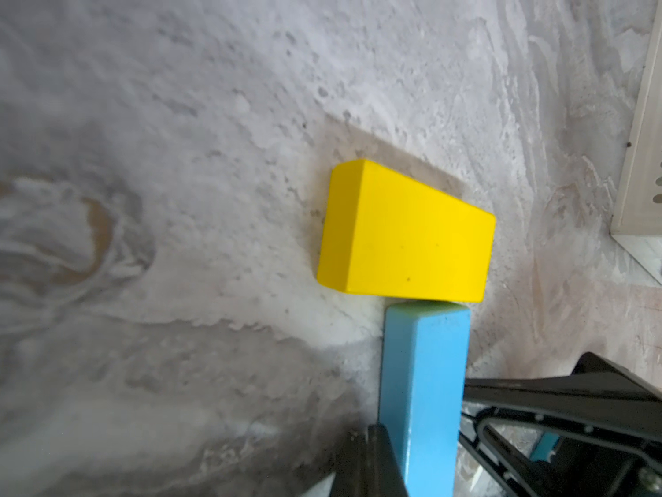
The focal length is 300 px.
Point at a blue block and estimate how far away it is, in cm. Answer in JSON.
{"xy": [425, 327], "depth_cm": 8.7}
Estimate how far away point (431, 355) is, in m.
0.089
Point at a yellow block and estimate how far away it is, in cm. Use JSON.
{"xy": [405, 239], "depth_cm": 7.9}
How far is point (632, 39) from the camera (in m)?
0.202
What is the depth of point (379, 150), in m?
0.088
